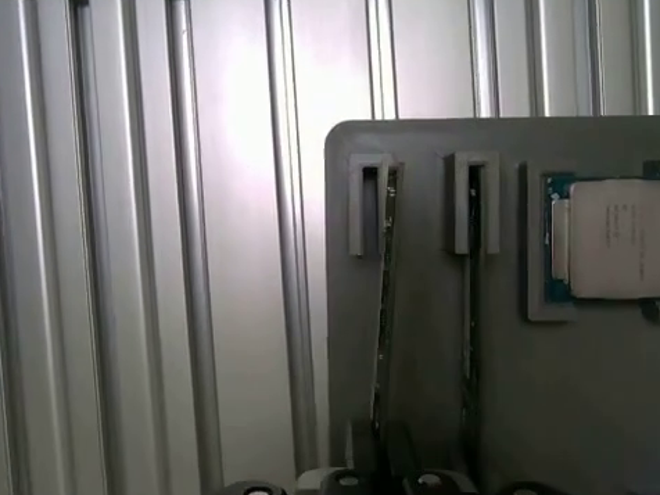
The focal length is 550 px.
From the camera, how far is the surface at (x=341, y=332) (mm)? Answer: 208
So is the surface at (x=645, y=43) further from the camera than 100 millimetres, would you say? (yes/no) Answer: yes
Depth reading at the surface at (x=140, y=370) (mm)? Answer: 224
